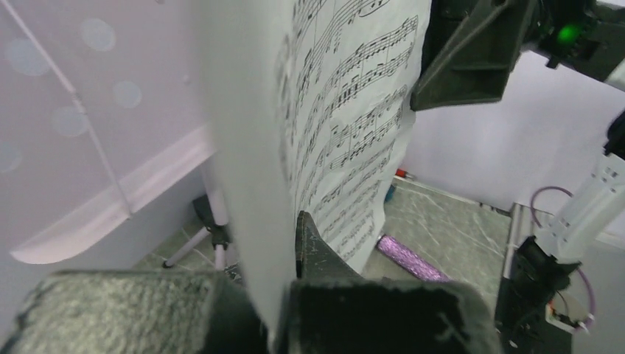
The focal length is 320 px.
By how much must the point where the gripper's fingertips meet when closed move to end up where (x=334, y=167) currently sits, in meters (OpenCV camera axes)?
(0.018, -0.024, 0.013)

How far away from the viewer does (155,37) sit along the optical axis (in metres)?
0.243

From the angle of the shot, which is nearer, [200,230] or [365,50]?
[365,50]

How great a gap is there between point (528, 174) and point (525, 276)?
0.316 m

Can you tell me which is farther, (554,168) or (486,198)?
(486,198)

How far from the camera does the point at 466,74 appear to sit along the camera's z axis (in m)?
0.210

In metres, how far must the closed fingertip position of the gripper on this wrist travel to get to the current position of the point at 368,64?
0.079

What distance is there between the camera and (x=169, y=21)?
0.813 ft

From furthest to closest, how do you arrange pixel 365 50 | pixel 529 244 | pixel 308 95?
1. pixel 529 244
2. pixel 365 50
3. pixel 308 95

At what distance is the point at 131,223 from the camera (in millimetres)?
681

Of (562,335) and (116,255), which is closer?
(562,335)

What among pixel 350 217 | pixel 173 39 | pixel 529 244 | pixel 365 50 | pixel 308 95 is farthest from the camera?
pixel 529 244

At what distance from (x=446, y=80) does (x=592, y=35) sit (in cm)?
17.8

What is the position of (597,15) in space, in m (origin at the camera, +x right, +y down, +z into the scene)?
(0.238, -0.136, 0.263)

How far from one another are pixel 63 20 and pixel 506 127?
2.811 feet

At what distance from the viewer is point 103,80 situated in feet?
0.724

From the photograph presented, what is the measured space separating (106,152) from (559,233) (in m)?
0.646

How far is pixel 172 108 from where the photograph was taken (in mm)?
274

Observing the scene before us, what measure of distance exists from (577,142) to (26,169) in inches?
36.86

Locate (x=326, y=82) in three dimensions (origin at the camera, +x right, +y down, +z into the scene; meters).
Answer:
(0.006, -0.038, 0.125)

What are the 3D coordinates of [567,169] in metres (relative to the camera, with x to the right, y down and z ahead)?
(0.610, -0.023, 0.751)

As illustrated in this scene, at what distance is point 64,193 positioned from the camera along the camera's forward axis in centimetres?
22.1

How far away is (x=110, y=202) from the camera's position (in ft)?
0.789

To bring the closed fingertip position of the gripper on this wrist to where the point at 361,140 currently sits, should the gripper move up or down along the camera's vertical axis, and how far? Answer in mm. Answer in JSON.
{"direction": "up", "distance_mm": 38}

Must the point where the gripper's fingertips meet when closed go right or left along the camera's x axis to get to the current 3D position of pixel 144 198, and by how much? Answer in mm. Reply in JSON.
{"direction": "left", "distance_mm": 124}

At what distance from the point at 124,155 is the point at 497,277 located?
74.5cm

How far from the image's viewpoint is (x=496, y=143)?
2.643ft
